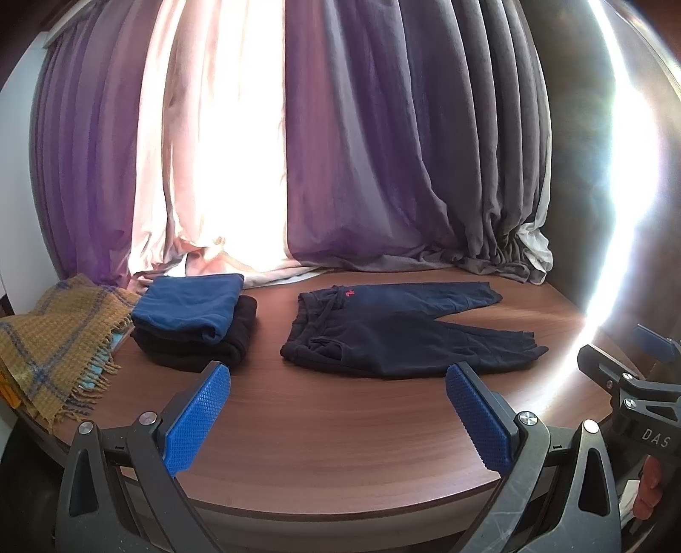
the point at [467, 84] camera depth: 434 mm.
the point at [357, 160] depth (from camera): 570 mm.
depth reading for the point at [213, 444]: 293 mm.
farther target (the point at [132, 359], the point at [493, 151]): The point at [493, 151].
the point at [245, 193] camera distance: 619 mm.
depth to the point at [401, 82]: 465 mm.
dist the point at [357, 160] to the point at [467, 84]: 357 mm.
